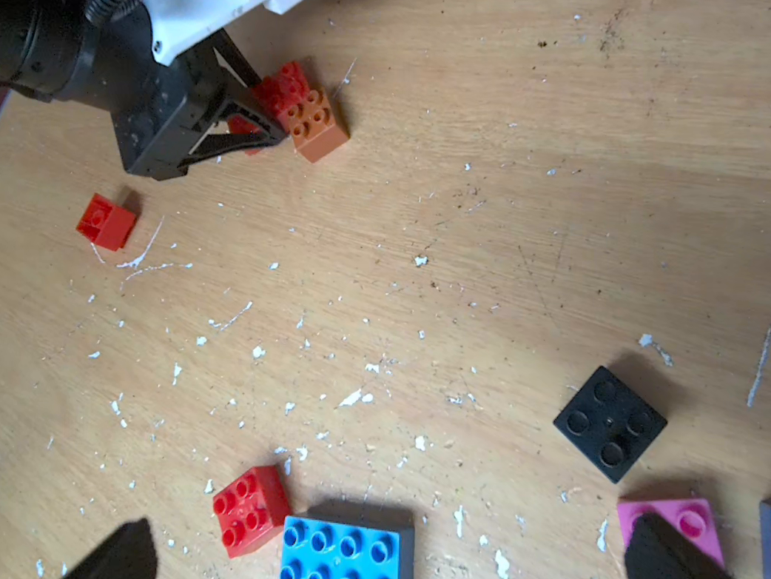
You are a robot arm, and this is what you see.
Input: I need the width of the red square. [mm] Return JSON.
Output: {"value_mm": 39}
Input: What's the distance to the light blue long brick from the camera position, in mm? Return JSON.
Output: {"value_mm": 232}
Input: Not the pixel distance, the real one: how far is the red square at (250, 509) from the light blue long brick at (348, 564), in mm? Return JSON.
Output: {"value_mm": 62}
